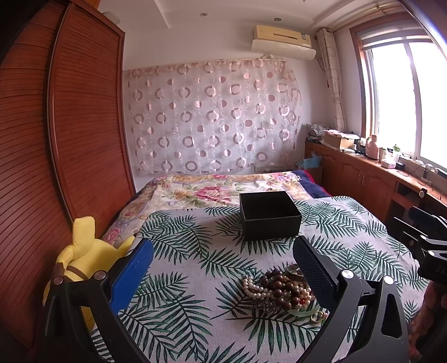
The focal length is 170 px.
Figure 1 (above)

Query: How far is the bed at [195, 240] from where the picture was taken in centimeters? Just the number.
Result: 37.7
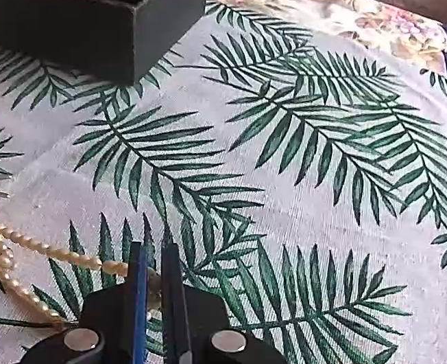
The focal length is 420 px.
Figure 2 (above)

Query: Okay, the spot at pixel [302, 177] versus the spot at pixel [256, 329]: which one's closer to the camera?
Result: spot at pixel [256, 329]
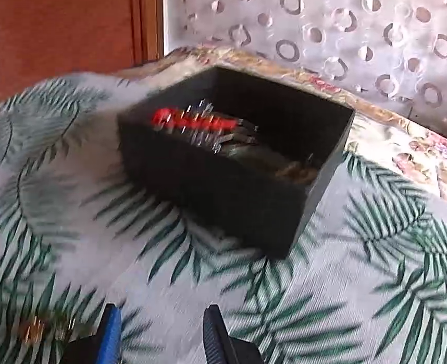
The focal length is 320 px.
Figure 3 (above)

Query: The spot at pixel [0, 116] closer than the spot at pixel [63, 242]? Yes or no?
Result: No
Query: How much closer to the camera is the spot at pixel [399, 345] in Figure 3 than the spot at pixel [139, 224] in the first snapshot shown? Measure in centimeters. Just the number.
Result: 66.4
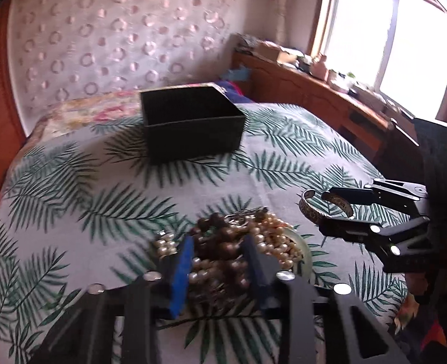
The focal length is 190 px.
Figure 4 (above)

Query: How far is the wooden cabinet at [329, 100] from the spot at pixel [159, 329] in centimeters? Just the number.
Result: 151.0
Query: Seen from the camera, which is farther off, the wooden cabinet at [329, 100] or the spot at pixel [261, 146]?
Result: wooden cabinet at [329, 100]
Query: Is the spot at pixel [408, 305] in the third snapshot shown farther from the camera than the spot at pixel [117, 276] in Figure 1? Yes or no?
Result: Yes
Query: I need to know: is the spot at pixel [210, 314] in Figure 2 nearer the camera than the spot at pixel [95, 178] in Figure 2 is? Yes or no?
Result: Yes
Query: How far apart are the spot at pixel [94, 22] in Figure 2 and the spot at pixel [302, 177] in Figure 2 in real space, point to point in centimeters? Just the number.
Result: 15.3
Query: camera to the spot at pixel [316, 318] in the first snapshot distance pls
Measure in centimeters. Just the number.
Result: 17.4
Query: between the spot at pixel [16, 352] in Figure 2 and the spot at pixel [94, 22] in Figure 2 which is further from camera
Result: spot at pixel [94, 22] in Figure 2
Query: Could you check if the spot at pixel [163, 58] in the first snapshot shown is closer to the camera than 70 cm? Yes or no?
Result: No
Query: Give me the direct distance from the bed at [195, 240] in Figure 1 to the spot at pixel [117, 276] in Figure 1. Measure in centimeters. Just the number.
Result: 31.9
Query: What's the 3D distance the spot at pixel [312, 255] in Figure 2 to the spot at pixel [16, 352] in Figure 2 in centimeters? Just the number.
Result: 13.6
